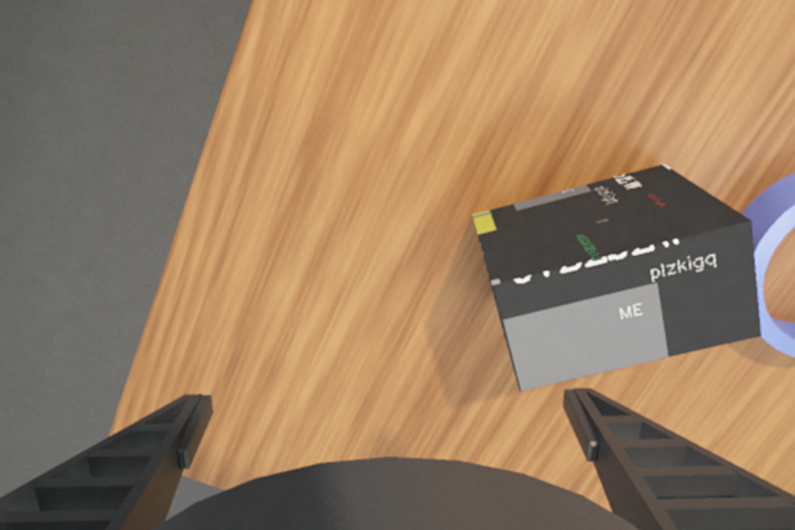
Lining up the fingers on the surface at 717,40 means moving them 14 cm right and 7 cm up.
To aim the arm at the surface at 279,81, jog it 5 cm left and 5 cm up.
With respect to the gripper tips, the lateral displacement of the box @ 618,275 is 8 cm right.
